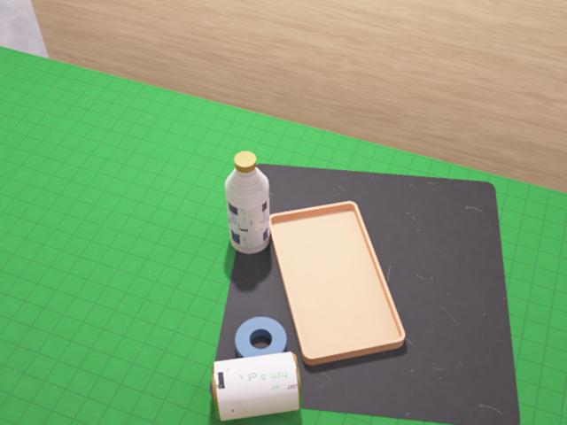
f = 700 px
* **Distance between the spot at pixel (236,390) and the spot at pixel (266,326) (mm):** 136 mm
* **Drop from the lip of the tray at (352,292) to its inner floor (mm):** 15 mm
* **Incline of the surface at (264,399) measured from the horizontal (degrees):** 55 deg
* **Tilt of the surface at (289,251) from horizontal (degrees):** 0 deg
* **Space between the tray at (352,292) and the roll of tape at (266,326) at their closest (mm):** 17 mm
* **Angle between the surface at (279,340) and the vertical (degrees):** 90 deg
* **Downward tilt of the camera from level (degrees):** 50 deg
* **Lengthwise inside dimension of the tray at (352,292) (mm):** 253 mm
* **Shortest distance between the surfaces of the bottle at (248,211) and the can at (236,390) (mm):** 203 mm
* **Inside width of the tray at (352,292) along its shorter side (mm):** 138 mm
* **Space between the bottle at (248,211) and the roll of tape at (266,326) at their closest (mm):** 127 mm
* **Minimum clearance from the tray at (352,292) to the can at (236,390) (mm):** 21 mm
